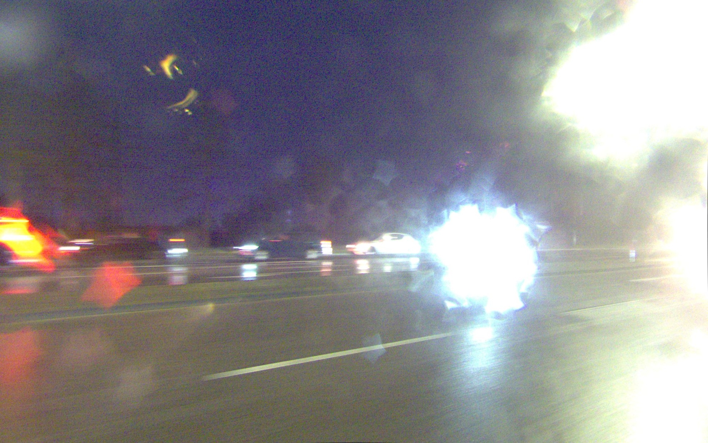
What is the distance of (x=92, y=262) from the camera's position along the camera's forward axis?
1391 centimetres

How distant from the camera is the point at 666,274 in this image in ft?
40.1

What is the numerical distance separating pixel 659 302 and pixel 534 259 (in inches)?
288

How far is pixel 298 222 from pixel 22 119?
63.2 feet

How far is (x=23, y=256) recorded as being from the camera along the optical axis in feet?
34.2

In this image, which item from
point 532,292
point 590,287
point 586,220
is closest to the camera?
point 532,292

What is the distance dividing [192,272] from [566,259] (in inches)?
569

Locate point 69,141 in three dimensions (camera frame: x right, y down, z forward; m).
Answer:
(-21.30, -5.91, 26.91)

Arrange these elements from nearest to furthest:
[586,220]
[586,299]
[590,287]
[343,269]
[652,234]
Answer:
[586,299]
[590,287]
[343,269]
[586,220]
[652,234]

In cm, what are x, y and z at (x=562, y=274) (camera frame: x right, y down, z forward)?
(686, 160, 1209)

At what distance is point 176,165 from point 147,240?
15787mm

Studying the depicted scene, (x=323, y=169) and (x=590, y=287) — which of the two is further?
(x=323, y=169)

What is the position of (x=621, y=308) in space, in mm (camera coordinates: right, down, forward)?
(5077, 1546, 6947)

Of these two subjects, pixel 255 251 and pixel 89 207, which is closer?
pixel 255 251

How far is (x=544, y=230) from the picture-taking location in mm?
49973

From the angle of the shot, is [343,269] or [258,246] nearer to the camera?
[343,269]

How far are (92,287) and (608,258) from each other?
20.2 m

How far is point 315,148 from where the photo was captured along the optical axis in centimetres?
3323

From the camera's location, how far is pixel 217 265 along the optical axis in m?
12.8

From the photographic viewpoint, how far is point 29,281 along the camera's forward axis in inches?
342

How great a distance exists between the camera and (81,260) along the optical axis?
13.7 m

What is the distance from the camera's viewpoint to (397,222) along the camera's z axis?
157 feet

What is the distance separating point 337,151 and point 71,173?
2080 cm
